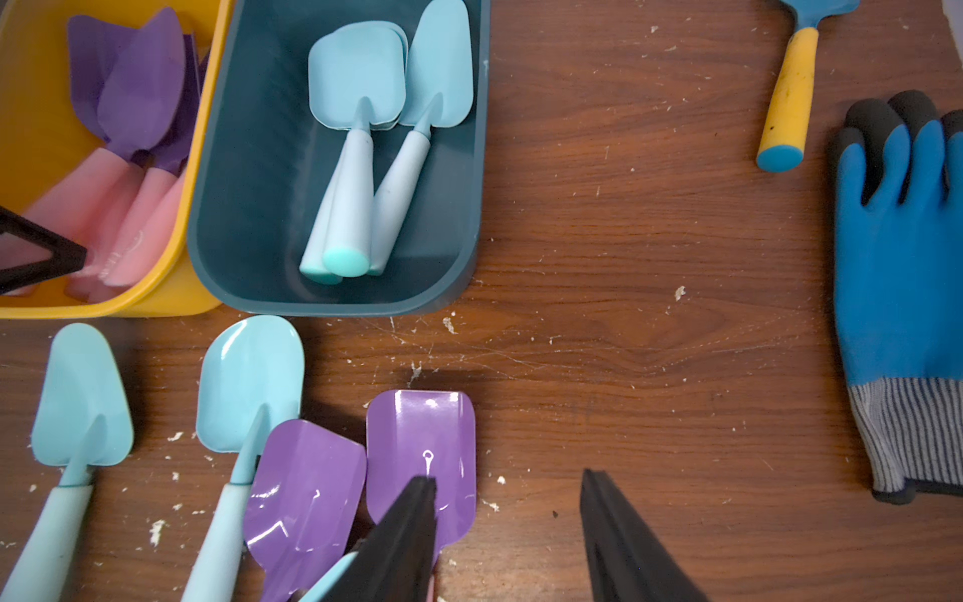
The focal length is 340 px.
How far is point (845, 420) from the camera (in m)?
0.22
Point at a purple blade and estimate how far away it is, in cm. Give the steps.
Pixel: (421, 432)
Edges: (367, 471), (475, 472)
Size in the image = √((475 - 367)² + (472 - 471)²) = 108 px
True size ≈ 6.8 cm
Depth = focal length × true size / size in the image = 340 × 6.8 / 108 = 21.4 cm
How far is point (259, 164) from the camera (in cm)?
23.0
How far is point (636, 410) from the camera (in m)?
0.22
